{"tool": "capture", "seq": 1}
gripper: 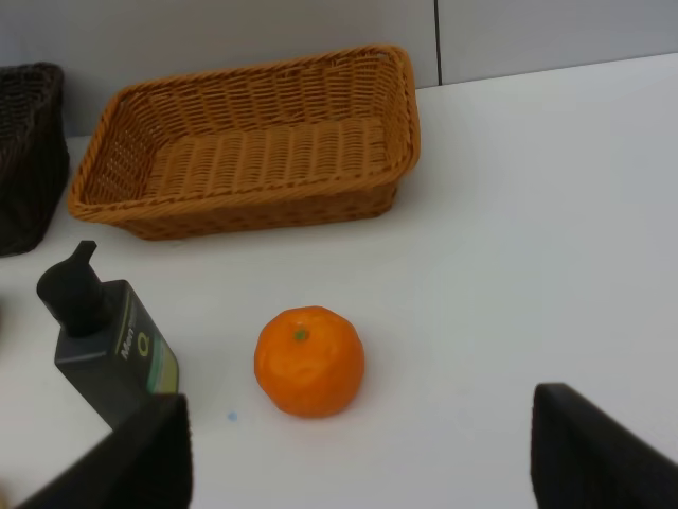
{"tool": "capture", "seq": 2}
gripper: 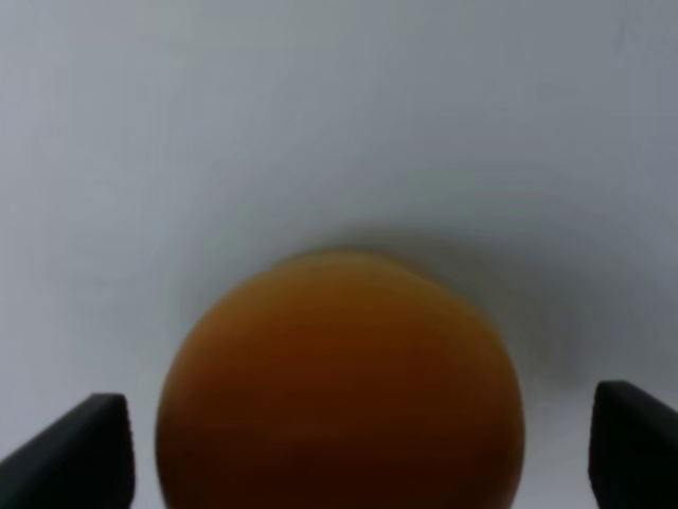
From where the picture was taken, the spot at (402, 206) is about 0.138 m away.
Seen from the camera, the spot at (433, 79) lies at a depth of 0.132 m.
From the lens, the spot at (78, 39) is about 0.133 m away.
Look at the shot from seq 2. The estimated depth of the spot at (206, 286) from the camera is 0.143 m.
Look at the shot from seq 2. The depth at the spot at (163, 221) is 0.140 m.
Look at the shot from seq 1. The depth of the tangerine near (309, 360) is 0.390 m.
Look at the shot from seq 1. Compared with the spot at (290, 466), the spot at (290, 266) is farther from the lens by 0.114 m.
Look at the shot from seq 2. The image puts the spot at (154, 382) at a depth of 0.149 m.
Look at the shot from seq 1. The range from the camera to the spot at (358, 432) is 0.412 m.
